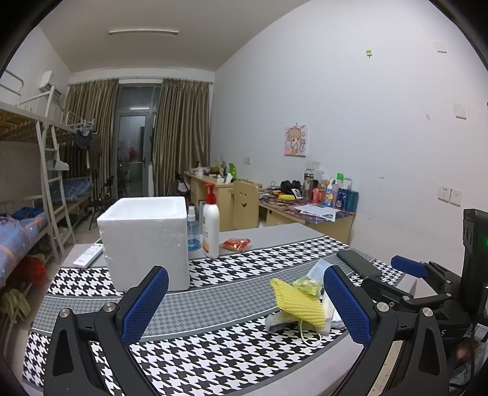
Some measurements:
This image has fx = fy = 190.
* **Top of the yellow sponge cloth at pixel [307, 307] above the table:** 8.9 centimeters
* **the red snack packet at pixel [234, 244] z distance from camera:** 54.6 centimeters
